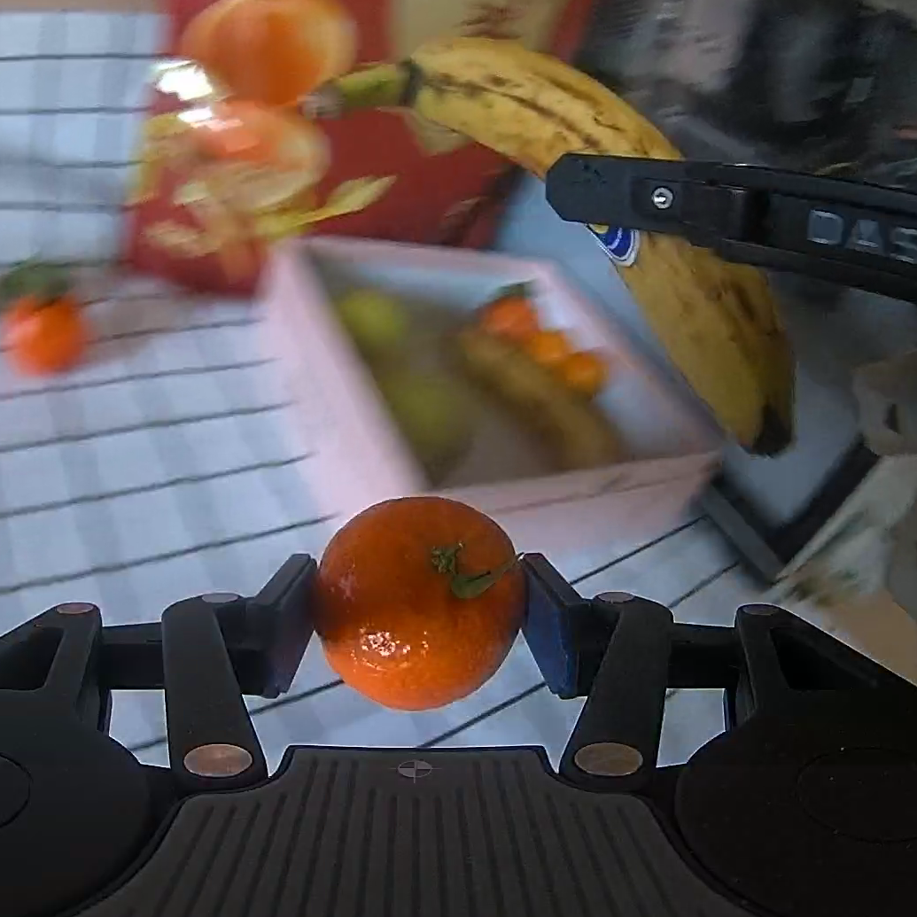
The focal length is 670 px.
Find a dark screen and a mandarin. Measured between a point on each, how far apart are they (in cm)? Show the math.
Dark screen: pixel (853, 44), depth ≈ 34.3 cm
Mandarin: pixel (417, 603), depth ≈ 12.1 cm
Gap in the image plane ≈ 43.3 cm
Depth gap = 34.3 - 12.1 = 22.2 cm
Straight-line distance = sqrt(gap in the image plane^2 + depth gap^2) = sqrt(43.3^2 + 22.2^2) = 48.7 cm
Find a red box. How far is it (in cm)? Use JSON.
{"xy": [393, 1], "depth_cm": 32.3}
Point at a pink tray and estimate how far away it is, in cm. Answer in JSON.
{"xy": [321, 390], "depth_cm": 31.4}
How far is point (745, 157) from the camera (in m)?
0.378
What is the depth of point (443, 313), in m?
0.449
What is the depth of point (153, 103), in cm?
34.2
